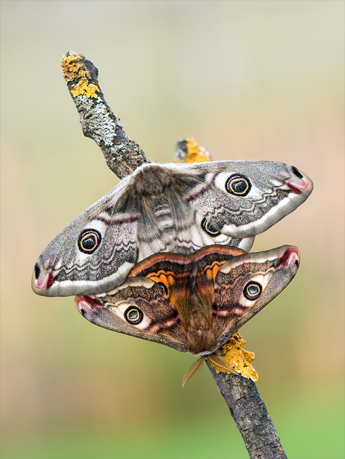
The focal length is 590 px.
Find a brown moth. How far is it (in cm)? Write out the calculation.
Position in the image: (193, 296)
Endpoints: (88, 320), (295, 272)
Span in pixels = √((295 - 88)² + (320 - 272)²) = 212 px
Physical span ≈ 4.8 cm
Distance from the camera = focal length · physical span / span in pixels = 590 · 4.8 / 212 = 13.4 cm
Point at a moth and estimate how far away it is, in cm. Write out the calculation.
Position in the image: (167, 220)
Endpoints: (33, 270), (301, 172)
Span in pixels = √((301 - 33)² + (270 - 172)²) = 285 px
Physical span ≈ 6.8 cm
Distance from the camera = focal length · physical span / span in pixels = 590 · 6.8 / 285 = 14.1 cm
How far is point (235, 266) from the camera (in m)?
0.134
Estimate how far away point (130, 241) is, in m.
0.140
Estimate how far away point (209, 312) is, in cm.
12.9
